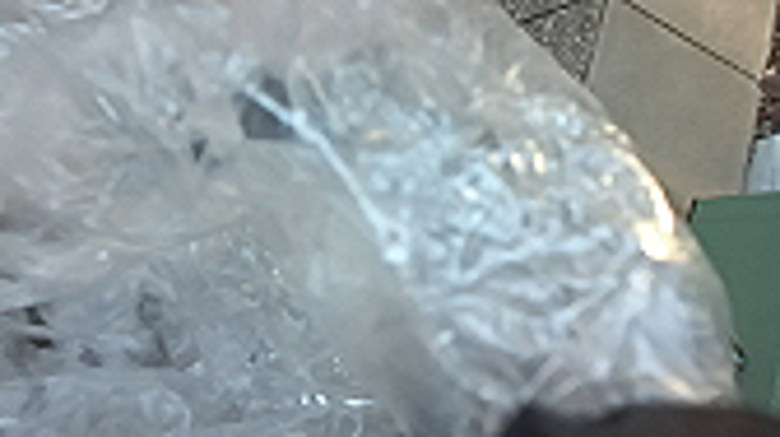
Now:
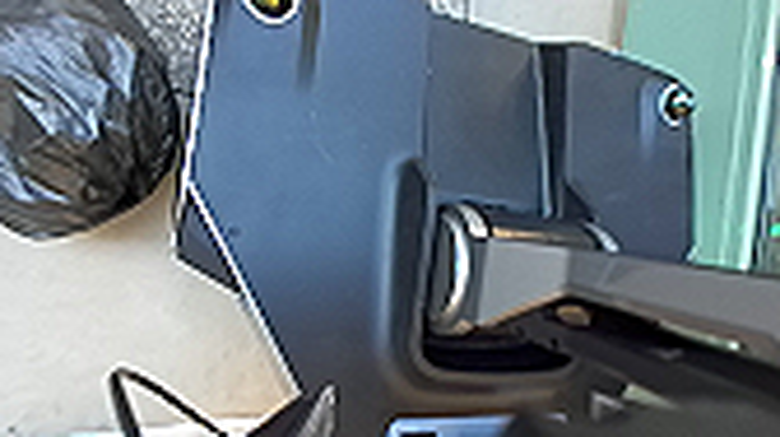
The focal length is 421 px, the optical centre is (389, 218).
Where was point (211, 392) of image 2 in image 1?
out of view
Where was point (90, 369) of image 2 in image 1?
out of view
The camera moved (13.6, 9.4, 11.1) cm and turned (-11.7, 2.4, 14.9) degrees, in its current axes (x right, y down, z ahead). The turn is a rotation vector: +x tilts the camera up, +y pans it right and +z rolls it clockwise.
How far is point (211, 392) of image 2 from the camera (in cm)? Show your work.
In image 1: out of view, so can't triangulate
Estimated depth ≈ 68.1 cm
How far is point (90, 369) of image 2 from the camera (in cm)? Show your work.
In image 1: out of view, so can't triangulate
Estimated depth ≈ 62.1 cm
